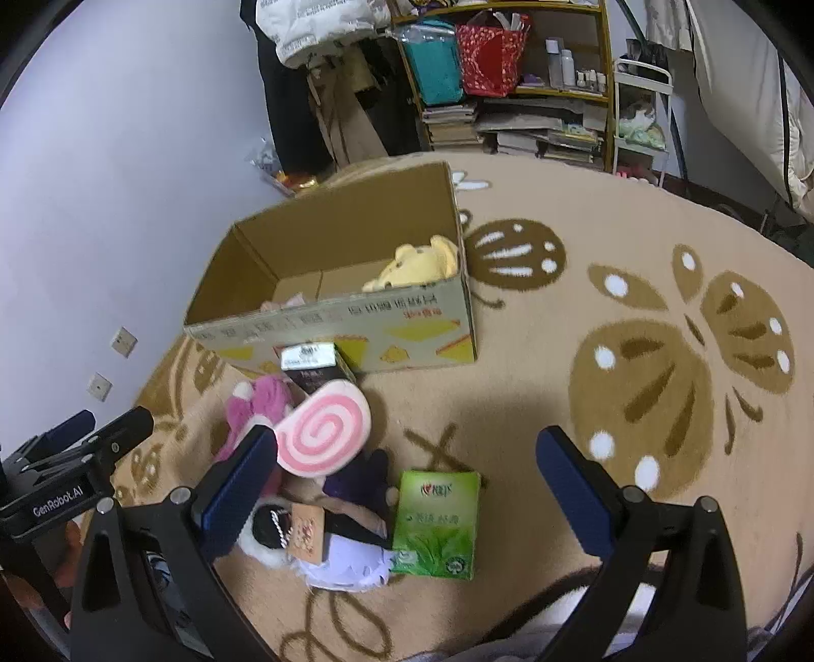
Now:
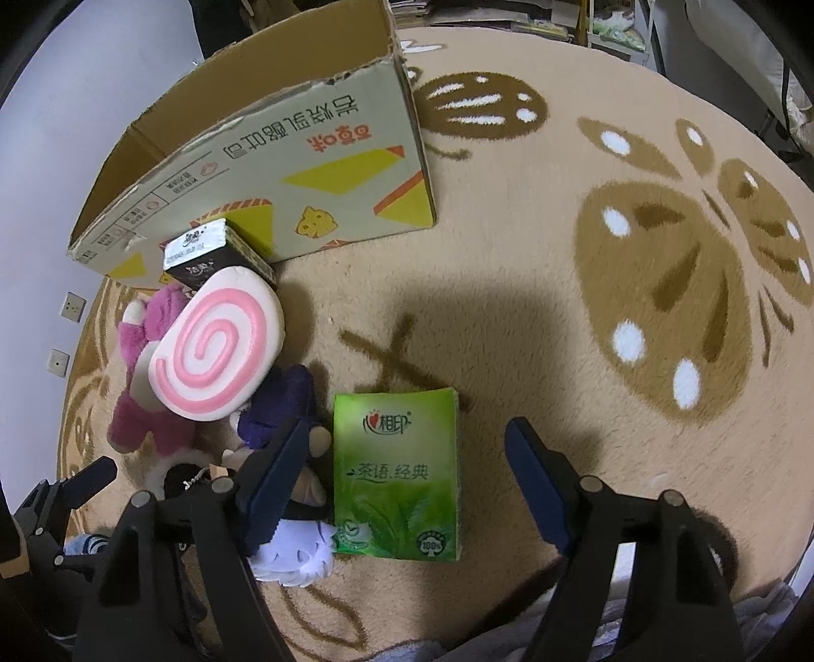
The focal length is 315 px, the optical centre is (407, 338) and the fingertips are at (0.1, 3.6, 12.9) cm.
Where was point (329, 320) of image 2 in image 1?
[397, 421]
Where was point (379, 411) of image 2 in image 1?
[432, 482]
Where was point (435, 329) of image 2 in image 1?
[469, 434]
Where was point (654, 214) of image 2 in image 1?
[637, 346]
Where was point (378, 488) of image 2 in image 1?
[426, 529]
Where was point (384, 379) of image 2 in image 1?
[433, 464]
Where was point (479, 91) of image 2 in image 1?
[515, 240]
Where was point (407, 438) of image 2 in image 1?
[447, 499]
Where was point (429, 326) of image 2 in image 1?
[465, 432]
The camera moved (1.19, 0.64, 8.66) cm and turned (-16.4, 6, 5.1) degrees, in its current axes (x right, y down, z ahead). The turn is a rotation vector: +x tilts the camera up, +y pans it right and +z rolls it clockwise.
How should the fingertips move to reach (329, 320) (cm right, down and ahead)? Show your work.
Same point in image 1: (397, 421)
Lens distortion: small
Corrected for the turn = (397, 421) rotated by (16.4, -6, -5.1) degrees = (368, 331)
Parallax in x = 368 - 329 = 39 px
Pixels from centre = 368 - 407 = -39 px
Depth = (focal length × move right - pixels from centre × move ahead) / parallax = (315 × 1.19 - (-39) × 8.66) / 39 = (374.85 - (-337.74)) / 39 = 712.59 / 39 = 18.3 cm
Right of the camera = (x - centre x) × depth / focal length = (329 - 407) × 18.3 / 315 = -4.5 cm
Down from the camera = (y - centre y) × depth / focal length = (320 - 338) × 18.3 / 315 = -1.0 cm
Offset = (right, down, depth) - fingertips = (-4.5, -1.0, 18.3) - (0.1, 3.6, 12.9) = (-4.6, -4.6, 5.4) cm
Is that point where the fingertips would close? no
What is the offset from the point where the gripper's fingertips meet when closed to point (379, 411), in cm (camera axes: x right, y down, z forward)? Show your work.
Same point in image 1: (432, 482)
Lens distortion: too large to triangulate
Estimated depth ≈ 12.4 cm
Right of the camera = (x - centre x) × depth / focal length = (379 - 407) × 12.4 / 315 = -1.1 cm
Down from the camera = (y - centre y) × depth / focal length = (411 - 338) × 12.4 / 315 = 2.9 cm
Offset = (right, down, depth) - fingertips = (-1.1, 2.9, 12.4) - (0.1, 3.6, 12.9) = (-1.2, -0.7, -0.5) cm
Is that point where the fingertips would close? yes
